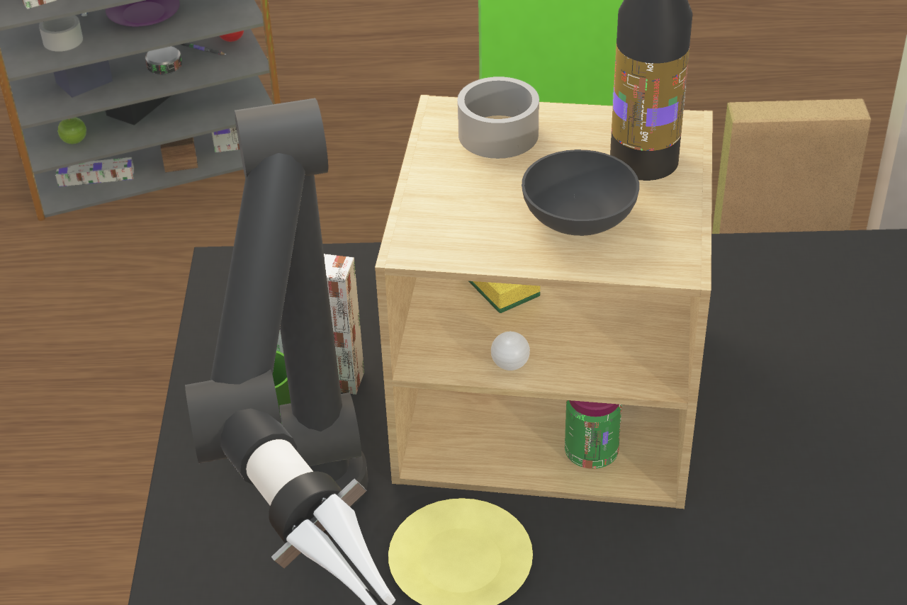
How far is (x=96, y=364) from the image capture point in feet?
10.71

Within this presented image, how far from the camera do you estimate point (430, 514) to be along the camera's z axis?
5.562 ft

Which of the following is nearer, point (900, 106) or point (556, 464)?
point (556, 464)

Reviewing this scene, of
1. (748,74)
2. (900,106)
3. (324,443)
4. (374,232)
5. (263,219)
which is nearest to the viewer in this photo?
(263,219)

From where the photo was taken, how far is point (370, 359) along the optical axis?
190.5 cm

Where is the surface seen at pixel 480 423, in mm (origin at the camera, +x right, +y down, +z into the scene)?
(32, 146, 1804)

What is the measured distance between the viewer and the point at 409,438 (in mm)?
1789

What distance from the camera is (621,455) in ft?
5.78

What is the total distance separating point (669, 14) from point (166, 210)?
2.36m

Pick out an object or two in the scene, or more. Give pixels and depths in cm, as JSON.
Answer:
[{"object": "ball", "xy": [510, 351], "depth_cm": 161.1}, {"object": "plate", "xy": [460, 554], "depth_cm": 166.3}]

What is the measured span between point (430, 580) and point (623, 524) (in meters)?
0.23

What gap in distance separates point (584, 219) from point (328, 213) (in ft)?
6.97

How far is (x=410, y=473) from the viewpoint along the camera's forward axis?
174.6 centimetres

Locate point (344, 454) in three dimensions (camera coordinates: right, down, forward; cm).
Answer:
(-12.2, 17.0, 167.0)

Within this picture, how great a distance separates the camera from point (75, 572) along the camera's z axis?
2840 mm

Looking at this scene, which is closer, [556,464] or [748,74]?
[556,464]

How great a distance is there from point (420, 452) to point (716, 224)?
139.8 centimetres

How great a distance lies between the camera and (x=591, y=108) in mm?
1729
